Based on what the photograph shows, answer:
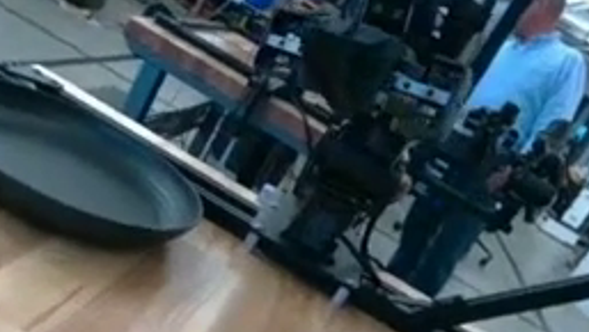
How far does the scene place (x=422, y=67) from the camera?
0.647 metres

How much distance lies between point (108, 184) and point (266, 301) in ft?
0.621

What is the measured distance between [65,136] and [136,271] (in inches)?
9.42

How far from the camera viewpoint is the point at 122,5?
544.5 cm

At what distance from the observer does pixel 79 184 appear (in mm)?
667

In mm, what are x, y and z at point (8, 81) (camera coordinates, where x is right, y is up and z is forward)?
(-281, 82, 733)

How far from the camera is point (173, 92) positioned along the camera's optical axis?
223.3 cm

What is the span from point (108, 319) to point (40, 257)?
7.2 cm

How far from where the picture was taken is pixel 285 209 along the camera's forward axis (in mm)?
806

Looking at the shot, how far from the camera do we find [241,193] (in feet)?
2.852

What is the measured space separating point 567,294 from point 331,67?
33.9cm

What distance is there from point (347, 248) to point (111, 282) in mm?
324

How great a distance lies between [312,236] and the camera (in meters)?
0.780

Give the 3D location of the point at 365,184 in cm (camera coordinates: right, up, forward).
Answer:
(7.1, -2.0, 76.2)

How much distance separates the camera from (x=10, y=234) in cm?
51.8

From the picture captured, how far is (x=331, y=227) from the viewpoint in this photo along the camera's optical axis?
77.6cm

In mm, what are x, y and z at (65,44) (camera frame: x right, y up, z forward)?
(-1506, 783, 4950)
